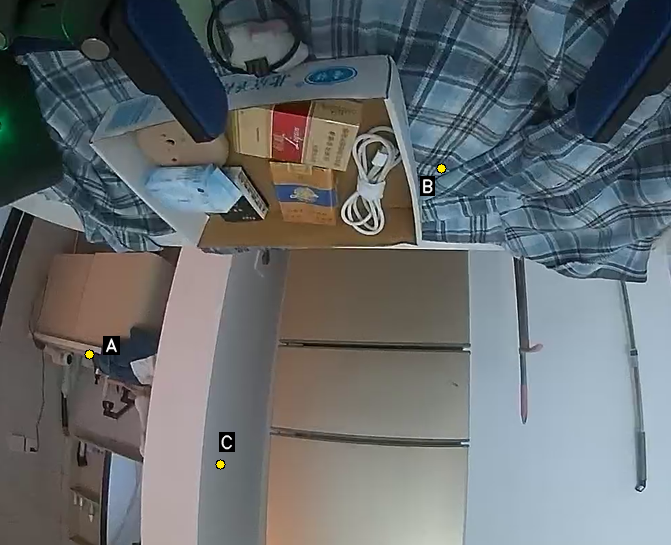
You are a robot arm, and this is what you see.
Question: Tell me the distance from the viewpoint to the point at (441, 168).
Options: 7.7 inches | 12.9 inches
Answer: 12.9 inches

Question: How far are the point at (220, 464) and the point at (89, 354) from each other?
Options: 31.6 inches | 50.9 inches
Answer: 31.6 inches

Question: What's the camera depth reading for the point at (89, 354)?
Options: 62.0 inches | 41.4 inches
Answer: 62.0 inches

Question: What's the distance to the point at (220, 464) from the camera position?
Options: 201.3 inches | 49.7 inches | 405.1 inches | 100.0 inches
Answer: 49.7 inches

